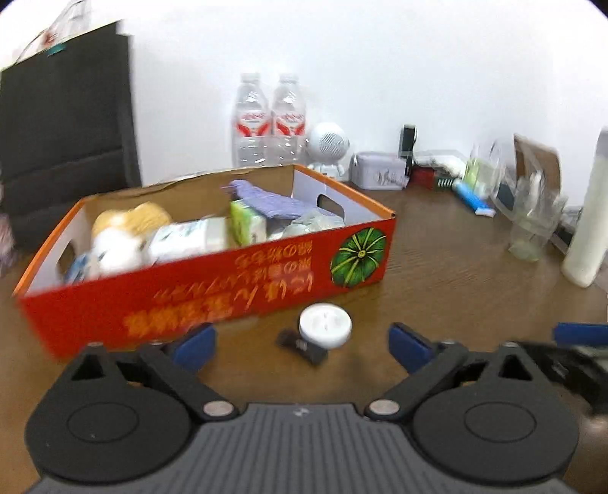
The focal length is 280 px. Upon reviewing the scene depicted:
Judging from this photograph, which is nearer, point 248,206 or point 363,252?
point 363,252

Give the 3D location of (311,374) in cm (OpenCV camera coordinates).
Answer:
(0.6, 8.0, 18.4)

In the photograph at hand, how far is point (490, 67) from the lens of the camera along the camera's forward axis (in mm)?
581

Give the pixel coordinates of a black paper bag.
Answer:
(65, 125)

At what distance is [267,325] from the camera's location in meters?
0.224

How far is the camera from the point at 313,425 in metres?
0.055

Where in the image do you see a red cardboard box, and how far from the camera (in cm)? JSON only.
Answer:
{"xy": [212, 300], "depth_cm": 20.0}

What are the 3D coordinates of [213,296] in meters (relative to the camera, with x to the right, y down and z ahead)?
(-0.066, 0.029, 0.199)

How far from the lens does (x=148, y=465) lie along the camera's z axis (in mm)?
36

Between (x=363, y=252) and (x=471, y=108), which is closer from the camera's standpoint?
(x=363, y=252)

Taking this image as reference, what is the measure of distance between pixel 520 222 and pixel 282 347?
36.8 cm

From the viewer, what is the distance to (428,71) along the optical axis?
54.1 cm

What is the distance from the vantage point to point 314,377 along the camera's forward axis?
0.181 metres

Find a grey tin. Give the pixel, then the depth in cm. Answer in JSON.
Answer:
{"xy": [377, 175], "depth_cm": 55.0}

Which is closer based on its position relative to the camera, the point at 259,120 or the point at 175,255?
the point at 175,255

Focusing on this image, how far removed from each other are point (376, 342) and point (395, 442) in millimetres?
168

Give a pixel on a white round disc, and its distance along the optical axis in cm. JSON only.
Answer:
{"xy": [325, 329], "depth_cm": 20.9}

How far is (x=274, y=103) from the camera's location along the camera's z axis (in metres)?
0.450

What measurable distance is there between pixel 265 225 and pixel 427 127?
569mm

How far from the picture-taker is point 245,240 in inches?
11.99

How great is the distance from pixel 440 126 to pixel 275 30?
1.573 ft
